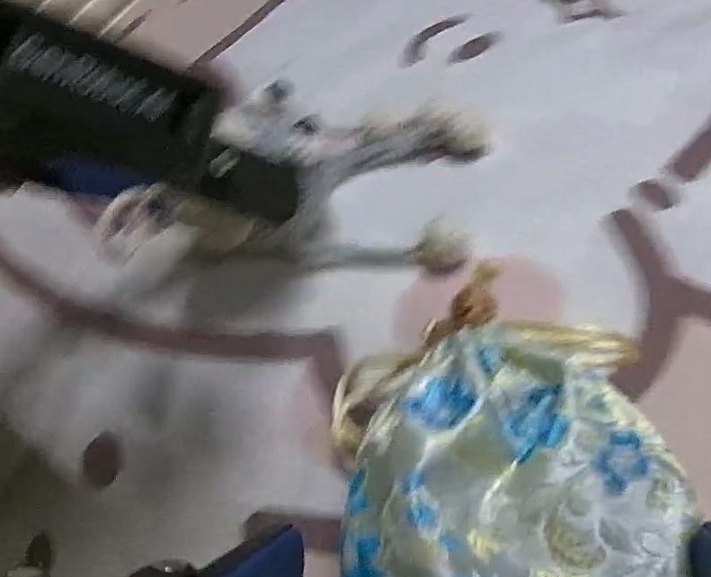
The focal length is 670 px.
In the real scene, the point at <154, 261> and the point at <270, 368> are separated by 6.9 centimeters, point to point.
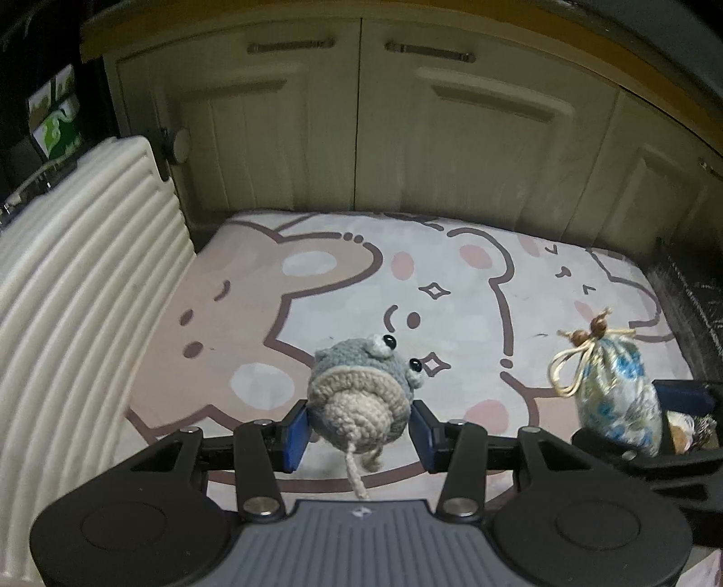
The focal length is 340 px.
In the real scene, the point at <352, 334> and the point at <558, 191> are separated by 36.7 centimeters, point to point.
